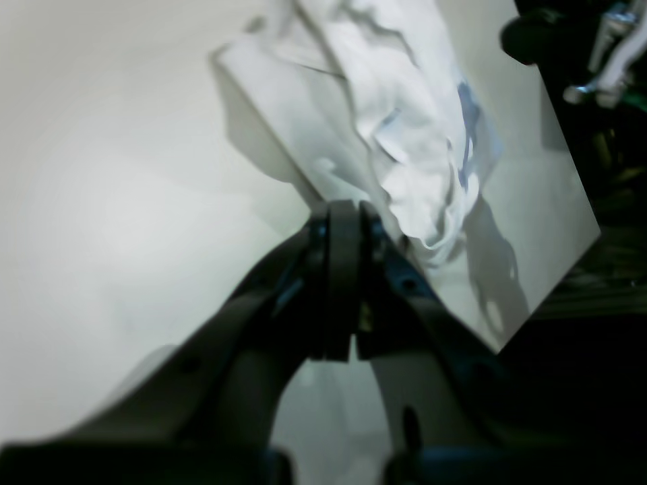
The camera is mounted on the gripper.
In the depth comparison of the point at (x=421, y=296) and the point at (x=170, y=411), the closer one is the point at (x=170, y=411).
Measured point to point, the point at (x=257, y=307) and the point at (x=421, y=296) are 4 cm apart.
The point at (x=170, y=411) and the point at (x=344, y=273) sit about 5 cm from each other.
Seen from the camera, the point at (x=344, y=273) lies at a depth of 10 cm.
Of the two, the point at (x=257, y=307) and the point at (x=171, y=426), the one nearest the camera is the point at (x=171, y=426).
The camera's distance to the point at (x=169, y=425) comes out to 5 cm.
As far as I can tell, the point at (x=393, y=272) is 9 cm from the camera.
The distance of the point at (x=171, y=426) from the point at (x=393, y=272) is about 6 cm.
